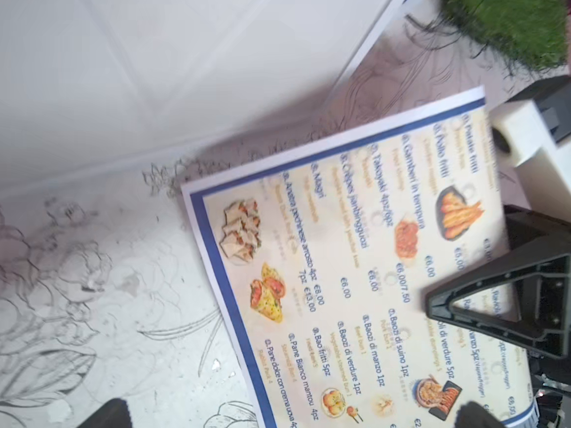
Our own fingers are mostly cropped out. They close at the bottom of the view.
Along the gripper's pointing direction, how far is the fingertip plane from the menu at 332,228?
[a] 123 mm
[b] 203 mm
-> [a]
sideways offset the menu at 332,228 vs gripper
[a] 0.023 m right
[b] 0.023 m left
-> [a]
